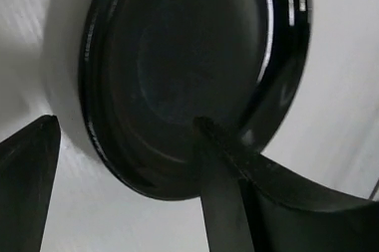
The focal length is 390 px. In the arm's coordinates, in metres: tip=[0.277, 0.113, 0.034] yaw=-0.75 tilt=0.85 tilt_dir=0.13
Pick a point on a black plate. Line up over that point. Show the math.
Black plate: pixel (197, 35)
Where the gripper would land: (105, 112)
Error right in the picture ≈ 0.056 m
Error up in the picture ≈ 0.025 m
Picture right, in the arm's axes = (cos(yaw), sin(yaw)) = (cos(-0.75), sin(-0.75)) = (0.732, -0.682)
Picture up, in the arm's axes = (-sin(yaw), cos(yaw)) = (0.682, 0.732)
Move = error right · picture right + error up · picture up = 0.056 · (0.732, -0.682) + 0.025 · (0.682, 0.732) = (0.058, -0.020) m
Goal = tip + move = (0.277, 0.113) + (0.058, -0.020) = (0.335, 0.093) m
Length of the move = √(0.058² + (-0.020)²) = 0.061 m
Lined up before the move (within 0.02 m)? 0.061 ≥ 0.02, so no
